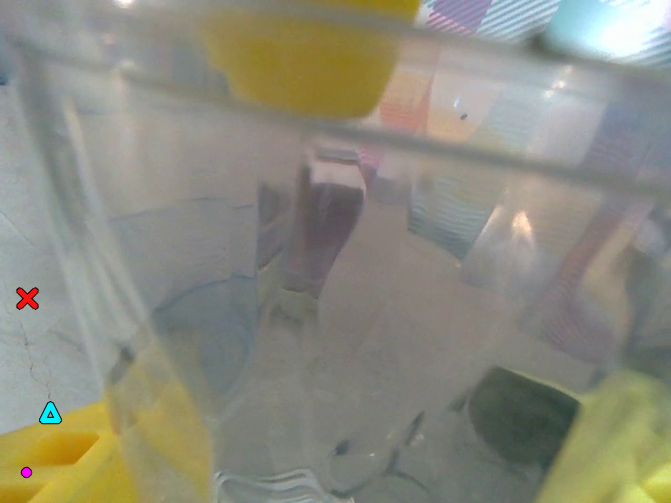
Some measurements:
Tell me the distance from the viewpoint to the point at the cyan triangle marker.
Roughly 11.4 inches from the viewpoint.
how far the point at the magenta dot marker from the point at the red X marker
Best guess: 14.0 inches.
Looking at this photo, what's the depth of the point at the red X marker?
Depth: 13.6 inches.
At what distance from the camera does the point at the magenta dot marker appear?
I'd estimate 2.3 inches.
